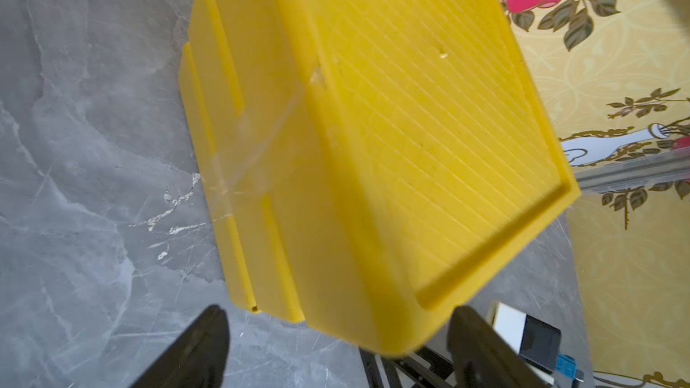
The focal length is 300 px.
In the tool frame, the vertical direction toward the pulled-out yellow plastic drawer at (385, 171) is up.
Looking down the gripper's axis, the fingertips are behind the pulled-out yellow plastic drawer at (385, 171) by 1.9 in.
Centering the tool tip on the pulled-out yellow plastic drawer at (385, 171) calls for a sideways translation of 0.8 in right.
